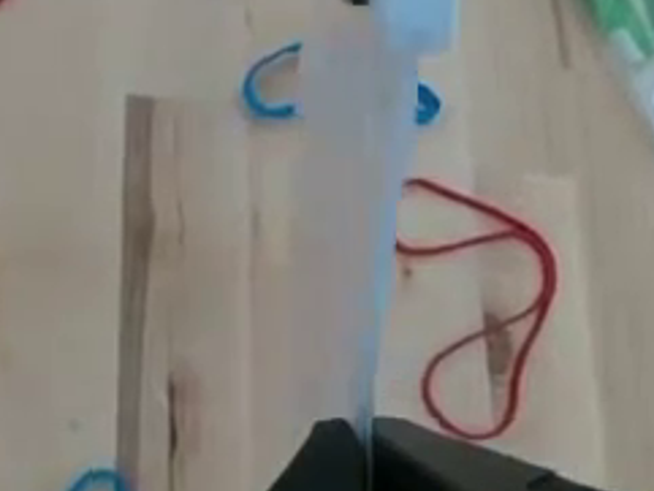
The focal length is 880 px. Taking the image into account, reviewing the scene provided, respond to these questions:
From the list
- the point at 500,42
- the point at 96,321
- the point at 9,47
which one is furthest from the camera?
the point at 500,42

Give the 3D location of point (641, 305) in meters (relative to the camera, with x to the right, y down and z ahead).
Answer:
(0.121, 0.024, 0.347)

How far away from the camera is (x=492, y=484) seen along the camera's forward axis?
0.081 m

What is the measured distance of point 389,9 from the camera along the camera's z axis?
10.1cm

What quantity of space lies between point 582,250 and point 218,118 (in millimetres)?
148

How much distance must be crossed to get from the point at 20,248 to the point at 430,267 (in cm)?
14.4

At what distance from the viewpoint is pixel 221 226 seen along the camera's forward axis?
12.04 inches

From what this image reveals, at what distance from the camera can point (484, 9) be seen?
36.9cm

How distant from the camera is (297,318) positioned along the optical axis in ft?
0.995

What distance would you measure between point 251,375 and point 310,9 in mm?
145

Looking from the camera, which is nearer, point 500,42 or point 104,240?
point 104,240

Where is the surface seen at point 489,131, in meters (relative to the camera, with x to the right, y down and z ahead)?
(0.063, -0.044, 0.351)

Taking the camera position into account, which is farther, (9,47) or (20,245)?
(9,47)

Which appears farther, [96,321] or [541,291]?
[541,291]

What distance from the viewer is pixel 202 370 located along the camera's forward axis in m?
0.288

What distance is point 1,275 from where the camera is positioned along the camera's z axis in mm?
278

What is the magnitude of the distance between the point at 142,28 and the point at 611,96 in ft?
0.632

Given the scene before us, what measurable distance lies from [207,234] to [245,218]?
0.015 meters

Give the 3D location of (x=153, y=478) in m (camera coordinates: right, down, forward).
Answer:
(-0.056, 0.074, 0.272)

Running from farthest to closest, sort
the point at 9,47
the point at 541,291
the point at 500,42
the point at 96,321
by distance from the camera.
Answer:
the point at 500,42
the point at 541,291
the point at 9,47
the point at 96,321

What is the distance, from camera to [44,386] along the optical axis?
27.1 centimetres

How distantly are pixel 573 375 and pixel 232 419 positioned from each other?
0.427 ft

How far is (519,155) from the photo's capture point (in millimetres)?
352
